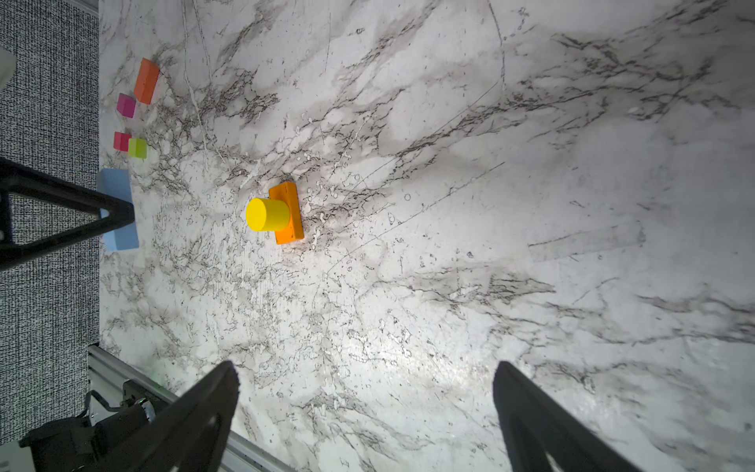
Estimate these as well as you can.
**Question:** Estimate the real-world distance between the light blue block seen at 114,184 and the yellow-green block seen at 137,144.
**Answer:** roughly 32.6 centimeters

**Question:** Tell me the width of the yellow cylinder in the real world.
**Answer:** roughly 2.8 centimeters

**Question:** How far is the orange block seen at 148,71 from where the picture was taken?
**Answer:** roughly 42.5 centimeters

